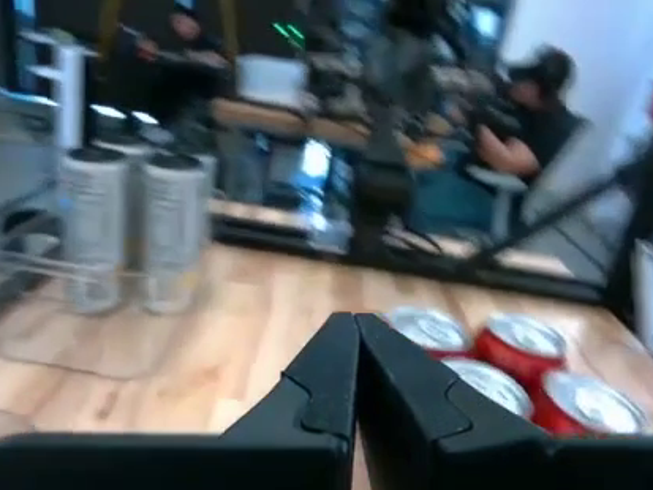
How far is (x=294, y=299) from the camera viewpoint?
61.2 centimetres

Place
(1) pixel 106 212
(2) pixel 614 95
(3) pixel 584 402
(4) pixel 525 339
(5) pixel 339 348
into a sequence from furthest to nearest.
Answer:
1. (2) pixel 614 95
2. (1) pixel 106 212
3. (4) pixel 525 339
4. (3) pixel 584 402
5. (5) pixel 339 348

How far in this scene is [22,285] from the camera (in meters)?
0.51

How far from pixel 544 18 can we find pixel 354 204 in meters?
3.40

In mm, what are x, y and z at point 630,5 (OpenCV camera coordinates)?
(1942, -1537, 3343)

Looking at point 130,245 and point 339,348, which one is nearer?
point 339,348

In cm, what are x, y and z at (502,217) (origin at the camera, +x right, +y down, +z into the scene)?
(72.6, -11.5, 215.9)

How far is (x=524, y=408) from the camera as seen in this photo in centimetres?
28.0

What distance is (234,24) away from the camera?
3.13 metres

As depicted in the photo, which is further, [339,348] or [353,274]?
[353,274]

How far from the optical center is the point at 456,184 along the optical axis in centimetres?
218.2

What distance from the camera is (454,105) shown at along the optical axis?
492mm

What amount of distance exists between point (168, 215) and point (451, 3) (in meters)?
0.34

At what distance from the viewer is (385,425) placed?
0.08 m

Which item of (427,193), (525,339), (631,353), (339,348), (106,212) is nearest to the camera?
(339,348)

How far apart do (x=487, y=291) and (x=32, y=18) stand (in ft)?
13.35

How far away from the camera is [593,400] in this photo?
0.30 m

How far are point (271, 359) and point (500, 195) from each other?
6.045ft

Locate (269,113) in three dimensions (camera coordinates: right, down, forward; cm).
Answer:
(-21.6, -49.5, 191.5)

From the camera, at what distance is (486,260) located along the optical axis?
74.9 cm

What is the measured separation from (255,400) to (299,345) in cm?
10.3

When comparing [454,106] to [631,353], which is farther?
[631,353]

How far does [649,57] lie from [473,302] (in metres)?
3.52
